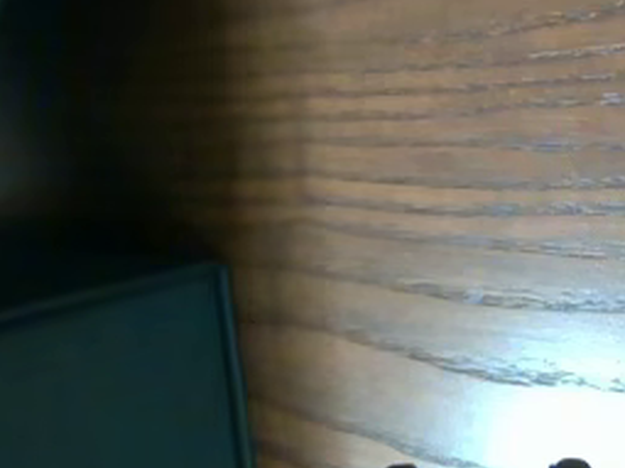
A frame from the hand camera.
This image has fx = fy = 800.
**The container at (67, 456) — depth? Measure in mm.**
approx. 184 millimetres

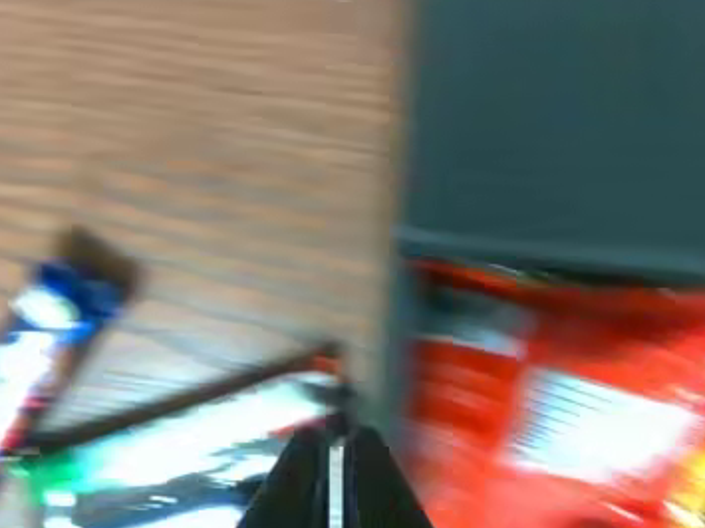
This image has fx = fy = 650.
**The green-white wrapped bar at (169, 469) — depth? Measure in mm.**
approx. 235 millimetres

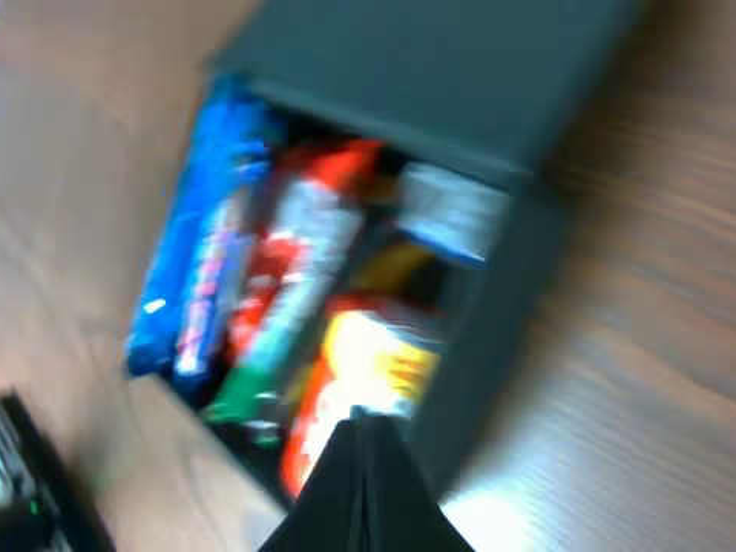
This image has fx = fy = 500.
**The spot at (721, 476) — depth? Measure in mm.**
approx. 199 millimetres

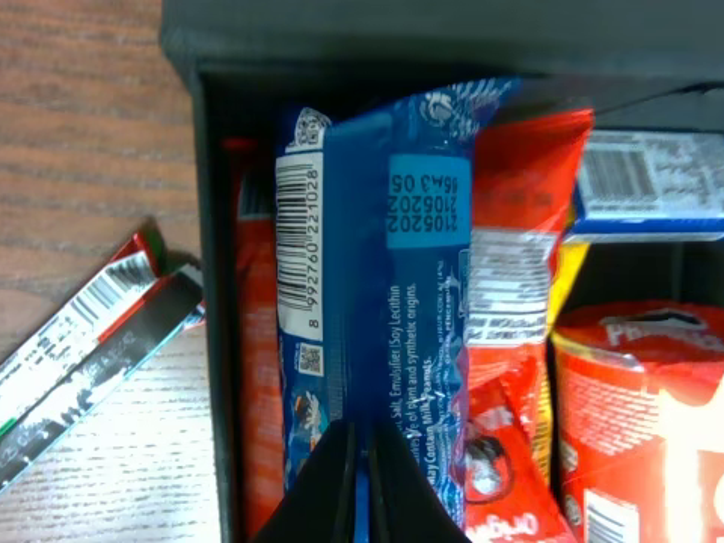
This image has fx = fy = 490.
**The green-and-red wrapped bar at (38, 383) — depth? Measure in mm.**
approx. 149 millimetres

